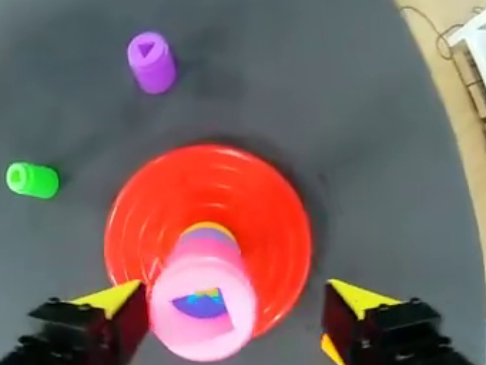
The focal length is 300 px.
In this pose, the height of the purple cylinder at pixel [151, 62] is 5.0 cm.
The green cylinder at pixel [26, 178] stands 5.3 cm high.
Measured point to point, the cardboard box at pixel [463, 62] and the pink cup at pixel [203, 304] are 165.2 cm apart.
